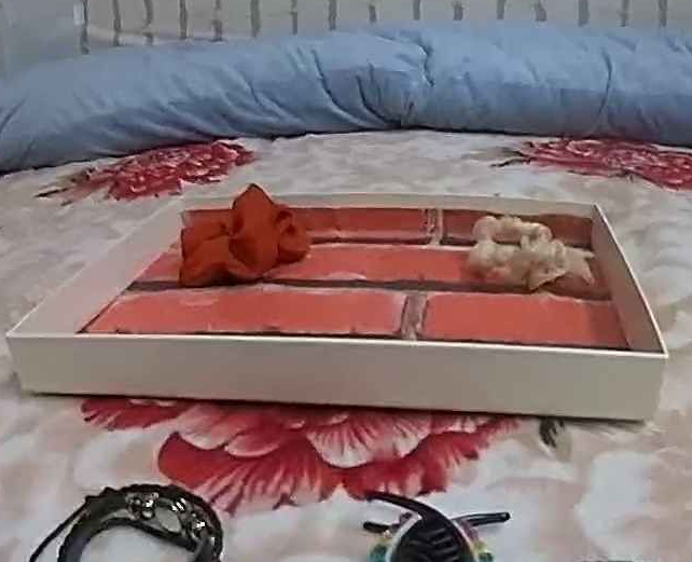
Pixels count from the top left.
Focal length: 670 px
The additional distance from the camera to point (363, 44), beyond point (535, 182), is thirty-one centimetres.
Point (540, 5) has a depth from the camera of one hundred twenty-one centimetres.
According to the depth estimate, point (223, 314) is forty centimetres from the camera.
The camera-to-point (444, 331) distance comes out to thirty-six centimetres.
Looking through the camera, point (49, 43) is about one hundred thirty-eight centimetres away.
